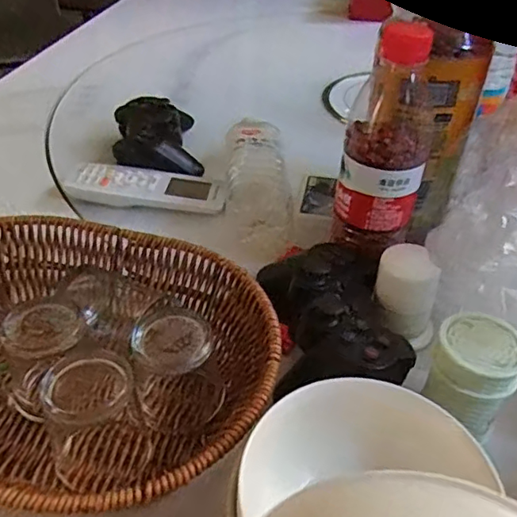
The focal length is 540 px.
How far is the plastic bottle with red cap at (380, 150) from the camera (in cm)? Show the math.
Endpoints: (412, 21), (365, 250)
Real size ≈ 17.4 cm
Size in the image = √((412 − 365)² + (250 − 21)²) = 234 px
Distance from the camera = focal length × real size ÷ size in the image = 540 × 17.4 ÷ 234 = 40.2 cm
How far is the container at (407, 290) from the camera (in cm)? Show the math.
Endpoints: (425, 248), (412, 347)
Real size ≈ 7.3 cm
Size in the image = √((425 − 412)² + (347 − 248)²) = 100 px
Distance from the camera = focal length × real size ÷ size in the image = 540 × 7.3 ÷ 100 = 39.4 cm
